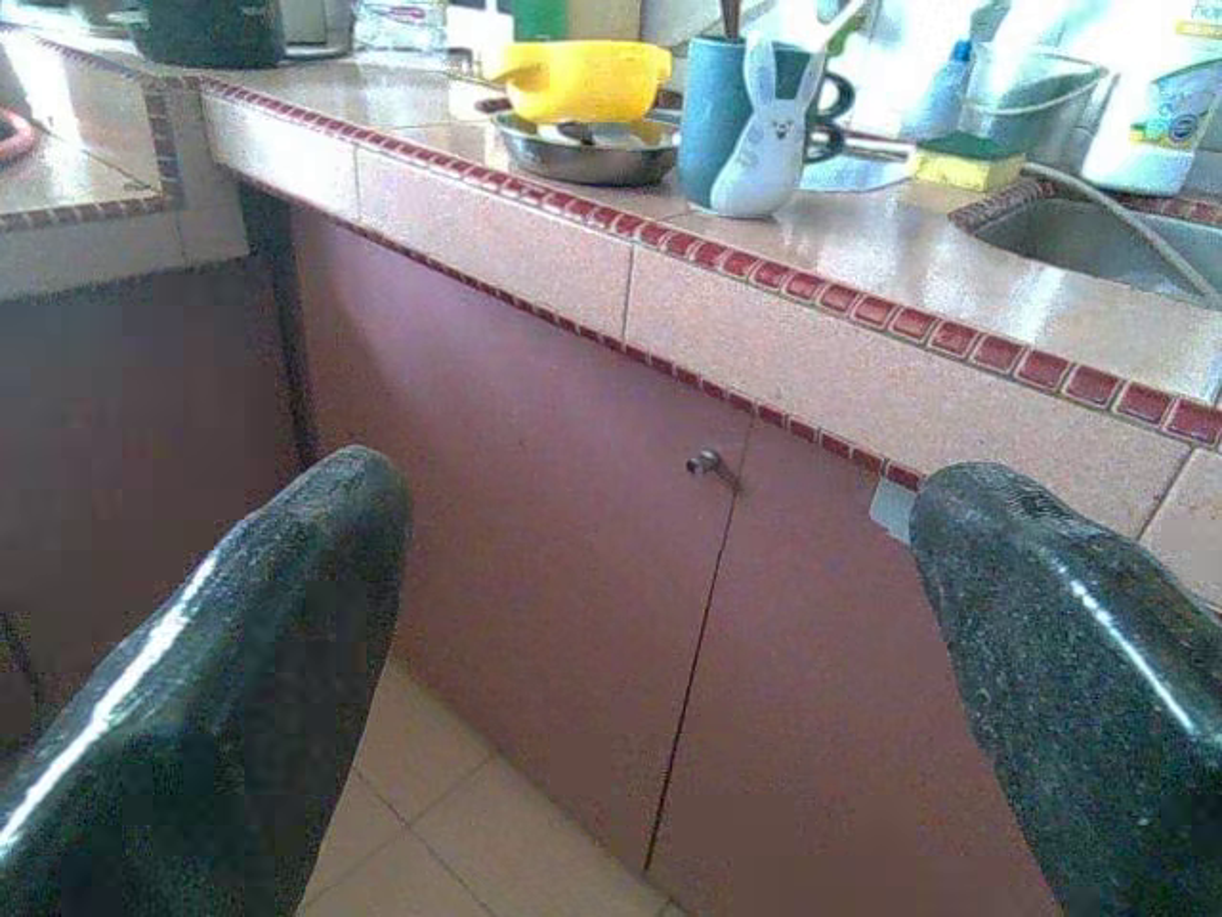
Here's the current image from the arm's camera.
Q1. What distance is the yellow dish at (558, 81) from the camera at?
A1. From the viewpoint of this photo, the yellow dish at (558, 81) is 0.494 meters away.

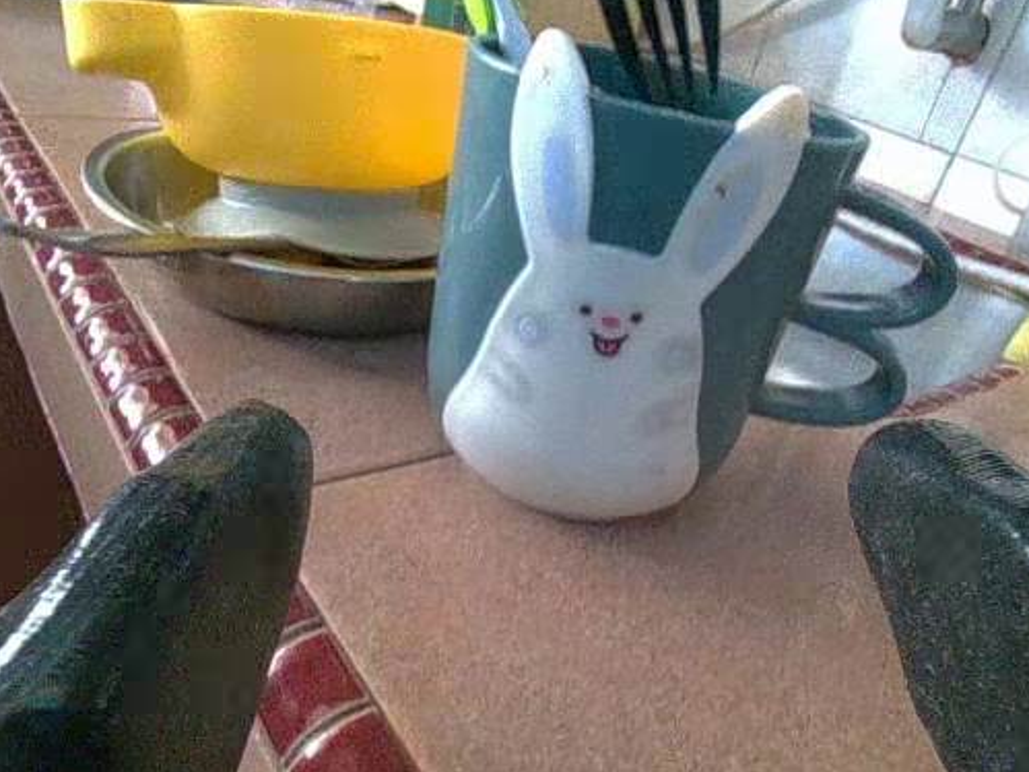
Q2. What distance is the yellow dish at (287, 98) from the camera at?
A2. From the viewpoint of this photo, the yellow dish at (287, 98) is 0.231 meters away.

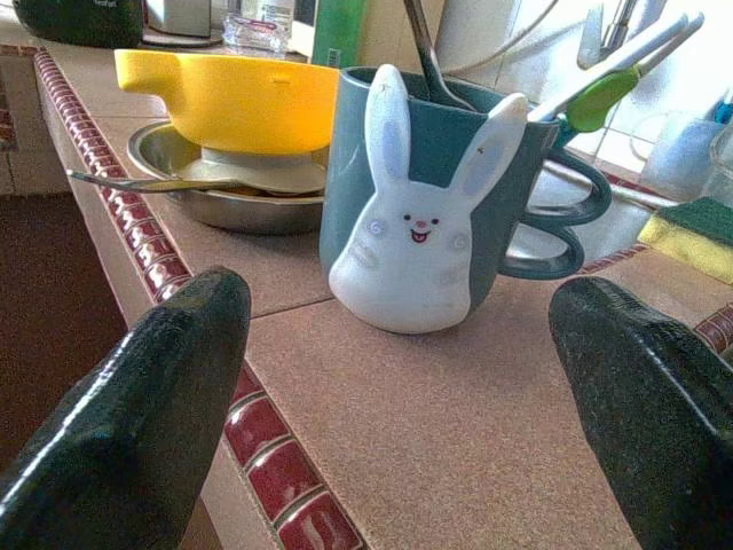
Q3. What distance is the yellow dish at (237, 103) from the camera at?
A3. From the viewpoint of this photo, the yellow dish at (237, 103) is 0.233 meters away.

